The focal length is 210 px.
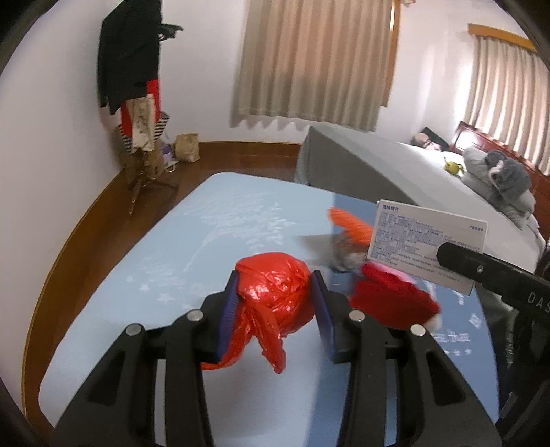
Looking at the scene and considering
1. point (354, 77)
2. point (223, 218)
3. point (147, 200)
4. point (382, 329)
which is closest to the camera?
point (382, 329)

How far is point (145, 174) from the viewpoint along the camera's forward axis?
1.213m

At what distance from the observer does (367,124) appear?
1.977 meters

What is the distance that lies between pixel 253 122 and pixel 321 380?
2.069 m

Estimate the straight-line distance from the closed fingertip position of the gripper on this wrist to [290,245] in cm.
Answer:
17.2

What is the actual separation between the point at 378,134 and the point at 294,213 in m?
2.453

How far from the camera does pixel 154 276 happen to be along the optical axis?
0.225m

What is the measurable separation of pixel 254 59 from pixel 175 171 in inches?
48.03

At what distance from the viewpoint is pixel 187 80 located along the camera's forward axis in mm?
1442

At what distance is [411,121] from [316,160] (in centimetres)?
189.4

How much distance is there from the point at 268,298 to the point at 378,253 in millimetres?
125

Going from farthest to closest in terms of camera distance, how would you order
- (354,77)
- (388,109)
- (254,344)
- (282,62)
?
1. (388,109)
2. (354,77)
3. (282,62)
4. (254,344)

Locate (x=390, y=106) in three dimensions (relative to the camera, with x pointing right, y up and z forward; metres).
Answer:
(1.375, 1.448, 1.995)

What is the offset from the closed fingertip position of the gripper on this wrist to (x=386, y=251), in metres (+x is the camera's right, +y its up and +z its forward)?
(0.100, 0.012, 0.043)

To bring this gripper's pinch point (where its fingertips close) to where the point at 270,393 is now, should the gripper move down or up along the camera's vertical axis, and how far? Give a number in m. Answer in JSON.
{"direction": "down", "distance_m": 0.112}

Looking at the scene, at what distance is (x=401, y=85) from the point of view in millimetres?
1828

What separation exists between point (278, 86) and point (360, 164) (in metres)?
1.201

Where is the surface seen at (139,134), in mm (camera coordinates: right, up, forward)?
(-783, 523, 933)

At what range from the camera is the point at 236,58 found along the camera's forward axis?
1.411 meters

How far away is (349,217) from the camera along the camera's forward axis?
0.845 ft

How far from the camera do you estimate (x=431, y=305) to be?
0.551 ft

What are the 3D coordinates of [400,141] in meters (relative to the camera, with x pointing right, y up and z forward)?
(1.660, 1.129, 2.317)

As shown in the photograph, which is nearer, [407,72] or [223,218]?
[223,218]

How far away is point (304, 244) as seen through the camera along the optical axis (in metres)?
0.306

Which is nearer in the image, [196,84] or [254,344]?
[254,344]

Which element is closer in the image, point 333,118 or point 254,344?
point 254,344

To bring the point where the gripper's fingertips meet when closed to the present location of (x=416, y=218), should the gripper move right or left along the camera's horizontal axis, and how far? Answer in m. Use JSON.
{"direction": "right", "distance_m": 0.115}
